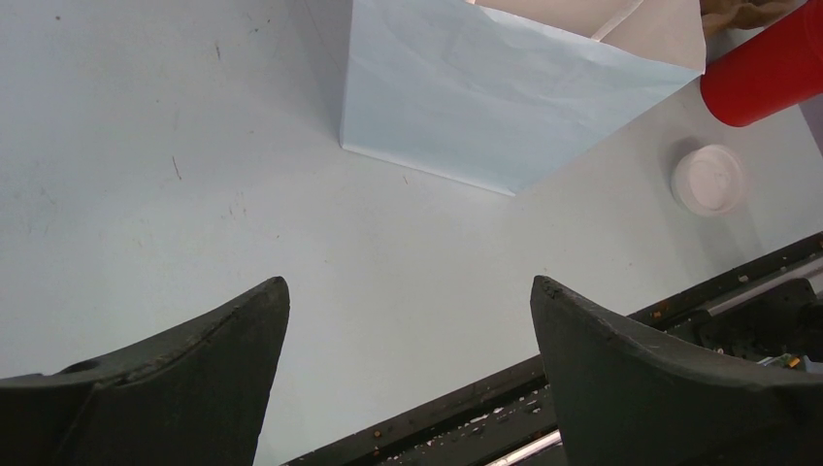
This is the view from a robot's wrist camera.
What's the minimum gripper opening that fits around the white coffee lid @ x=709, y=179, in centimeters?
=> 9.8 centimeters
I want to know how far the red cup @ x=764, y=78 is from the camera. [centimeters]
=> 51.9 centimeters
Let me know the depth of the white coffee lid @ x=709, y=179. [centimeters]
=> 54.0 centimeters
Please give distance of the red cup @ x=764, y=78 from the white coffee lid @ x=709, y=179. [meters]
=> 0.136 meters
